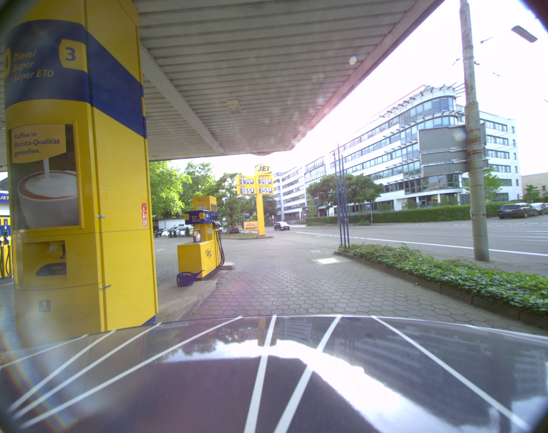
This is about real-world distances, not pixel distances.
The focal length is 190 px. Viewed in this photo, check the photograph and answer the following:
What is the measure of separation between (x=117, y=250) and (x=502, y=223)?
28317 mm

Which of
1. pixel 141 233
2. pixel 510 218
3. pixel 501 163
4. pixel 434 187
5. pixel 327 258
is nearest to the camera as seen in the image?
pixel 141 233

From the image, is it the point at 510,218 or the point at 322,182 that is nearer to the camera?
the point at 510,218

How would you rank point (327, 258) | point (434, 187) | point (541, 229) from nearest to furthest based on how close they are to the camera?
point (327, 258) < point (541, 229) < point (434, 187)

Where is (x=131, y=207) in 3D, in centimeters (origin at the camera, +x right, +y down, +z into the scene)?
(-185, -15, 247)

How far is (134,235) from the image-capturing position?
2.50m

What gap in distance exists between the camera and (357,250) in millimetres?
7526

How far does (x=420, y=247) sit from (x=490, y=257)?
286cm

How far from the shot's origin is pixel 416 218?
2619 cm

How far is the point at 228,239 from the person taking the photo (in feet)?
66.8

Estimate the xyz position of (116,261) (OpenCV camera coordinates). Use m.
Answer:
(-1.81, 0.49, 2.19)

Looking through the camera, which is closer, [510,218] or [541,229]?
[541,229]

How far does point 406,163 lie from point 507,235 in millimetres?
27669

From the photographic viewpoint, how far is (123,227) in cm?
232

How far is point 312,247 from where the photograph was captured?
1200cm

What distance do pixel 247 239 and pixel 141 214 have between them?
53.9 ft

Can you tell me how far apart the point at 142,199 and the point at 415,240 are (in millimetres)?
14334

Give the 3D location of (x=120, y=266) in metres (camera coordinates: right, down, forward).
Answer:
(-1.80, 0.55, 2.23)

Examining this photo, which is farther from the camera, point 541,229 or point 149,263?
point 541,229

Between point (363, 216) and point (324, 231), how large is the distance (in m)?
14.0

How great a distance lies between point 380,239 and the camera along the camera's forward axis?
13.8m

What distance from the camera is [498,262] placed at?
248 inches

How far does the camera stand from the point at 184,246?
55.7ft
